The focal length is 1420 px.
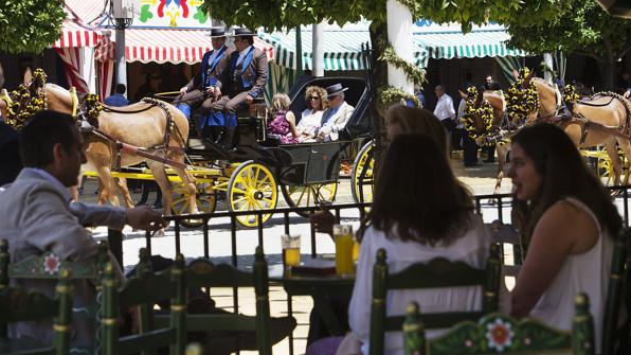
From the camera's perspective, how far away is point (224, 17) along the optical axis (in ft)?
39.6

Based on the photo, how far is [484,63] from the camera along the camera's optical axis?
37381 millimetres

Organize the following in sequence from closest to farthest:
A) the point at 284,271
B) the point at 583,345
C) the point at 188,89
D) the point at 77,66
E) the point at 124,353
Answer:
the point at 583,345 → the point at 124,353 → the point at 284,271 → the point at 188,89 → the point at 77,66

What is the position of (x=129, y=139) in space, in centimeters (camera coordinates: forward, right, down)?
(1701, -222, -46)

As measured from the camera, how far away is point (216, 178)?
17607 millimetres

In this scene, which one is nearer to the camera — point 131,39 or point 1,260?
point 1,260

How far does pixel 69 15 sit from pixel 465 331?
23.9m

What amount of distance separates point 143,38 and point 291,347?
70.4 ft

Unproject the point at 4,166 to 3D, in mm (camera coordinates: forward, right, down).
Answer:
(7067, -1545, -53)

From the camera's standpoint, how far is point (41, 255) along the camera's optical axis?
5209 mm

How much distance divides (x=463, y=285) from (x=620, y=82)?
30965mm

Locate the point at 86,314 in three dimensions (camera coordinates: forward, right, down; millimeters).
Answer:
(5054, -815, 486)

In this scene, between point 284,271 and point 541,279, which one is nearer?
point 541,279

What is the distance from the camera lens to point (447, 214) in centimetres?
518

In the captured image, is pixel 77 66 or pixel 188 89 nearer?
pixel 188 89

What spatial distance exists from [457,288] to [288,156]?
12.2m

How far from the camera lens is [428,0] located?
11500 millimetres

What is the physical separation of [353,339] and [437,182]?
66 cm

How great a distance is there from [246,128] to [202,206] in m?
1.57

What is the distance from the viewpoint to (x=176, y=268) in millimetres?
4843

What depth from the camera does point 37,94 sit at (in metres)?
16.0

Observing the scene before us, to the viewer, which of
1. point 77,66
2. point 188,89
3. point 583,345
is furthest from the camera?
point 77,66

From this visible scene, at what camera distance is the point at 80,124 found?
16040mm
